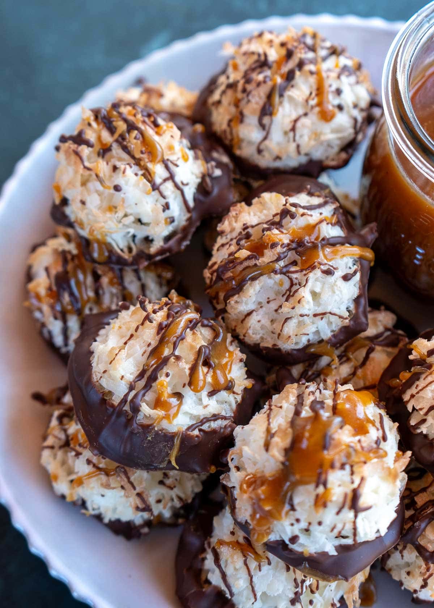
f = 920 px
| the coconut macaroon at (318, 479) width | 48 millimetres |
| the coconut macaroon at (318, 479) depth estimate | 217 millimetres |
